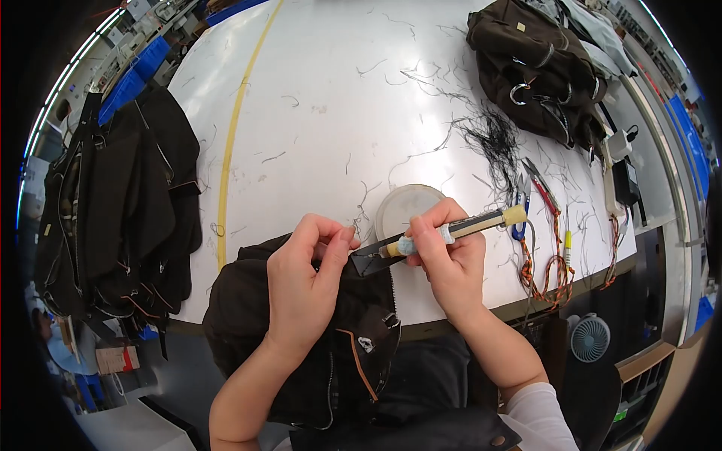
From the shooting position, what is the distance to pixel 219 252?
300mm

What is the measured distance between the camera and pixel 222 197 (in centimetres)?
31.8

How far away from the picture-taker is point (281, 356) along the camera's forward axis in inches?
6.28

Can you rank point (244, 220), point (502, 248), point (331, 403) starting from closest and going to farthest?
point (331, 403) → point (502, 248) → point (244, 220)

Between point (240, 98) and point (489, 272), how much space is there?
1.703ft

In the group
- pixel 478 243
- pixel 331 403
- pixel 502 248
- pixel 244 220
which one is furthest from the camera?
pixel 244 220

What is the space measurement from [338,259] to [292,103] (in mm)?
297

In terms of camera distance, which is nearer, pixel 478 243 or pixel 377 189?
pixel 478 243

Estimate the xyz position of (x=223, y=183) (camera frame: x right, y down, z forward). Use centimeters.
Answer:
(-24.7, -7.0, 32.3)

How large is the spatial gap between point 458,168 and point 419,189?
0.085m

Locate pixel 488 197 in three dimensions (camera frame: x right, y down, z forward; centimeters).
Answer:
(16.0, -3.8, 28.8)

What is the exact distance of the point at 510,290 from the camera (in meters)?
0.259

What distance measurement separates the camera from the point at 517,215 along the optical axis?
0.154 m

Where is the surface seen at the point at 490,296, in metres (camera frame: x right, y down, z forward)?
(0.151, 0.091, 0.259)

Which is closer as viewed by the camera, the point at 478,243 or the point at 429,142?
the point at 478,243

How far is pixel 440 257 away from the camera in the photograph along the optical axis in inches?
6.56

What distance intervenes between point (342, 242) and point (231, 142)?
31.3 centimetres

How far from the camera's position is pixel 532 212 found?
275mm

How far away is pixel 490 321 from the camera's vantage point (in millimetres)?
201

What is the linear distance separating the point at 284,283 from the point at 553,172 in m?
0.402

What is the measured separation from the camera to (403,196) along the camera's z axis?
0.840 ft

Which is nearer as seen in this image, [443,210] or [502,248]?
[443,210]

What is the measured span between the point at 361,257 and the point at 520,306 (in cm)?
23.1
